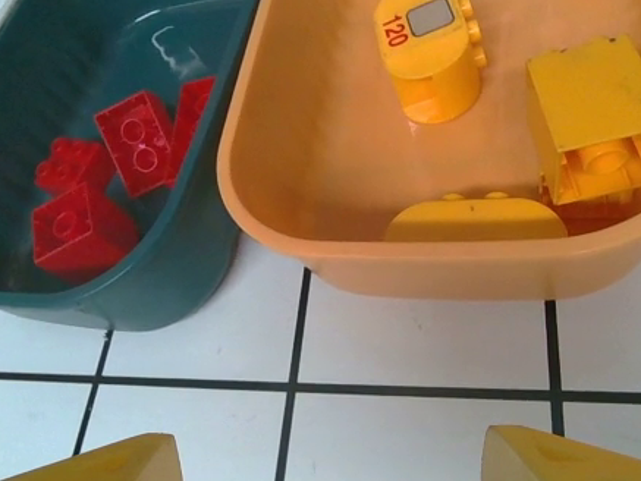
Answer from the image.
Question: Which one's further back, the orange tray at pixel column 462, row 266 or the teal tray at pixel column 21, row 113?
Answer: the teal tray

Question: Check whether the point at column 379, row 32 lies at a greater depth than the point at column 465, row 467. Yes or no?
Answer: yes

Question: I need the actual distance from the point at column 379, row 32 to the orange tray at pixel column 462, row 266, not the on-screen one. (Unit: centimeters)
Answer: about 13.7 cm

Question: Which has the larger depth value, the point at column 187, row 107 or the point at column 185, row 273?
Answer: the point at column 187, row 107

